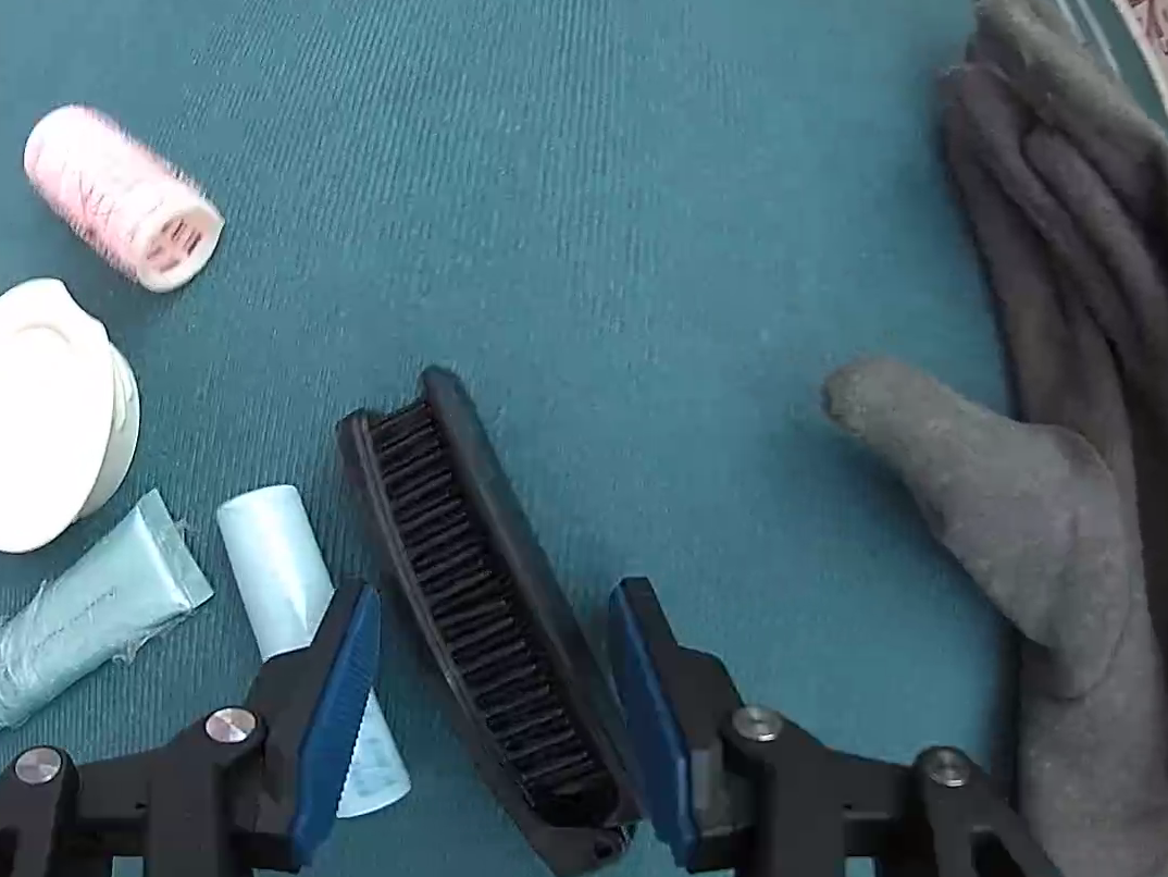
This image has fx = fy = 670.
The breadth of the black comb is about 3 cm.
The black comb appears at a camera distance of 12 cm.
